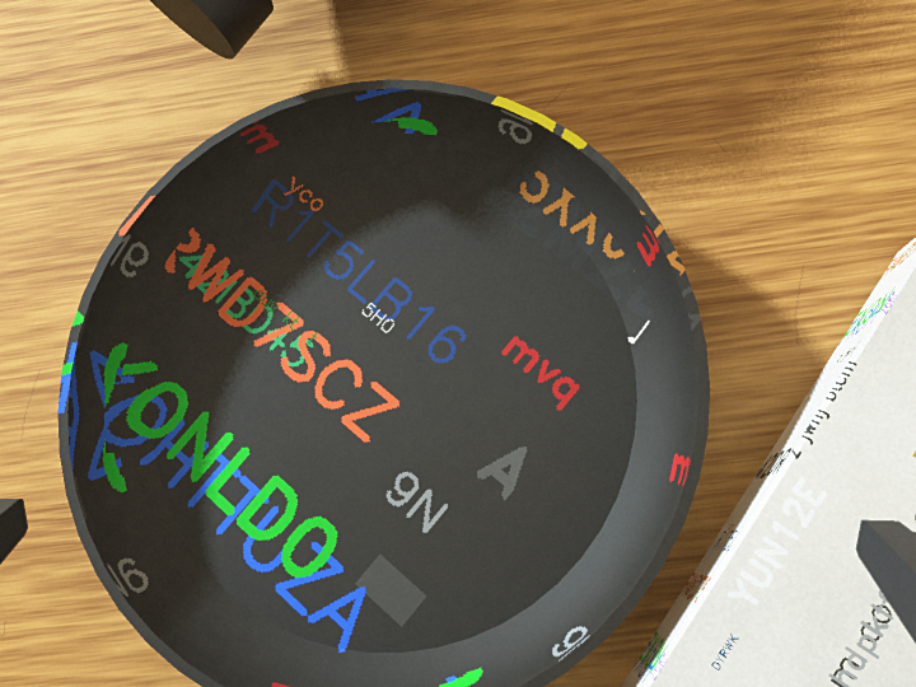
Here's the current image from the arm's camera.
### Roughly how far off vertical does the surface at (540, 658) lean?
about 23 degrees

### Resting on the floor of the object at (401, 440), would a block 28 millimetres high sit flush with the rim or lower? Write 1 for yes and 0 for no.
0

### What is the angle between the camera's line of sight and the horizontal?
about 76 degrees

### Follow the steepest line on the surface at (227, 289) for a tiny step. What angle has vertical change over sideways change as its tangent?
about 0 degrees

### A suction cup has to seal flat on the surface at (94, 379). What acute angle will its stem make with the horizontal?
about 23 degrees

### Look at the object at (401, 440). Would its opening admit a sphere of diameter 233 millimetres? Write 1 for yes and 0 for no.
0

